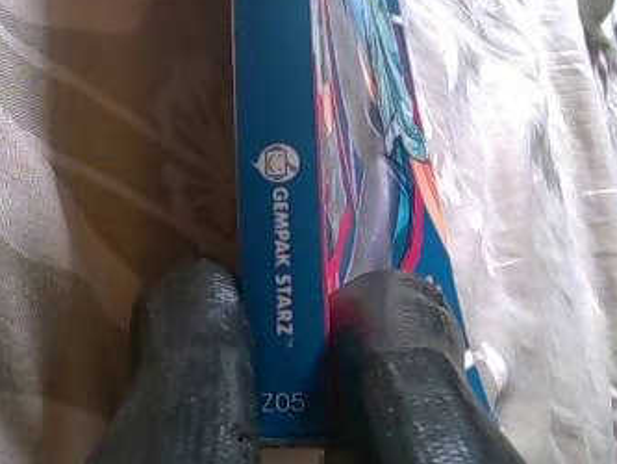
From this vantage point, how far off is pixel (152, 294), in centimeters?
9.6 centimeters

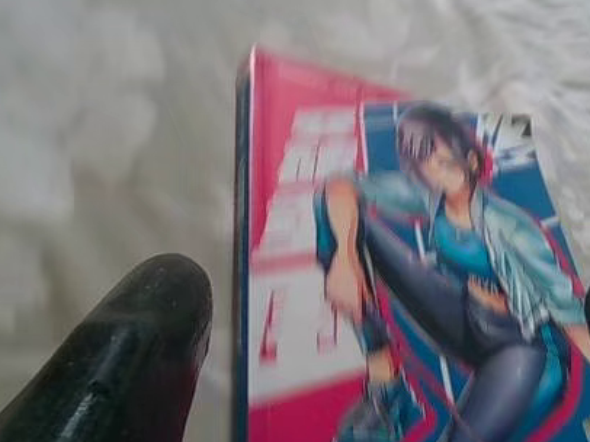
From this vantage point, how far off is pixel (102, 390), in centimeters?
6.5 centimeters

